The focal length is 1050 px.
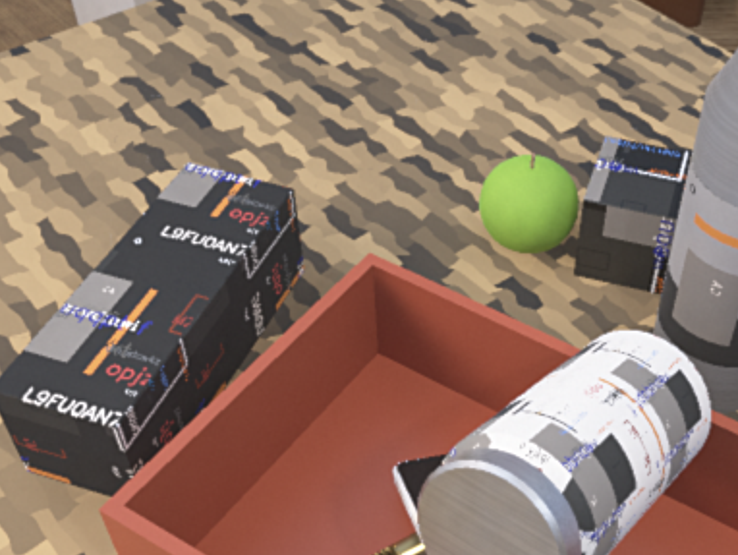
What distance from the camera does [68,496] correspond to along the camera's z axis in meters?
0.572

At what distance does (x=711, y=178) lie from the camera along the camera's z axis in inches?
19.46

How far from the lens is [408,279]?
571mm

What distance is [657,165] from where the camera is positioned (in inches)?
25.69

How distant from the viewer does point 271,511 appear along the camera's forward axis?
55.3 centimetres

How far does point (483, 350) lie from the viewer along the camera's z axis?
56.6 centimetres

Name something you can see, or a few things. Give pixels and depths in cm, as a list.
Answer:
- box [153, 329]: 56.2 cm

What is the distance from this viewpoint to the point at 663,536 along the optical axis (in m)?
0.526

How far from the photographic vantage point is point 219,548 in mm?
539
